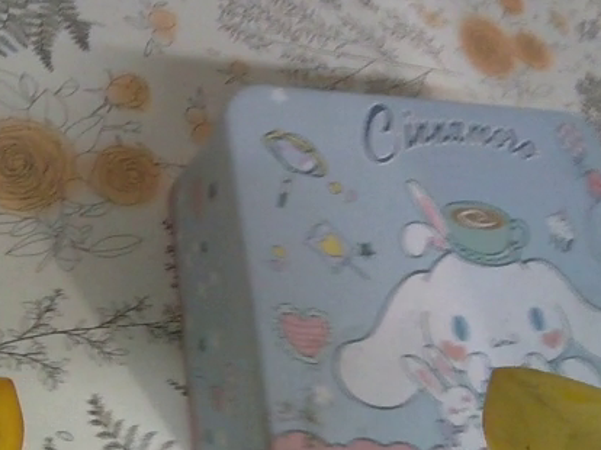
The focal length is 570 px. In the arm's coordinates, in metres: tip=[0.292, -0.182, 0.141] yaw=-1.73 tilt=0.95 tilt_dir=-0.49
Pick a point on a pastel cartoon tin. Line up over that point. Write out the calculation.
Pastel cartoon tin: at (379, 251)
Spot straight below the gripper: (107, 428)
Gap right in the image: about 0.066 m
Gap up in the image: about 0.049 m
Image right, in the arm's axes = (cos(yaw), sin(yaw)) = (cos(-1.73), sin(-1.73)) = (-0.159, -0.987)
Image up, in the arm's axes = (-sin(yaw), cos(yaw)) = (0.987, -0.159)
Move = gap right * image right + gap up * image up = 0.066 * (-0.159, -0.987) + 0.049 * (0.987, -0.159) = (0.038, -0.073) m
Goal = tip + move = (0.292, -0.182) + (0.038, -0.073) = (0.330, -0.255) m
Length of the move = sqrt(0.038^2 + (-0.073)^2) = 0.082 m
Lined up to begin with (within 0.02 m)? 0.082 >= 0.02, so no
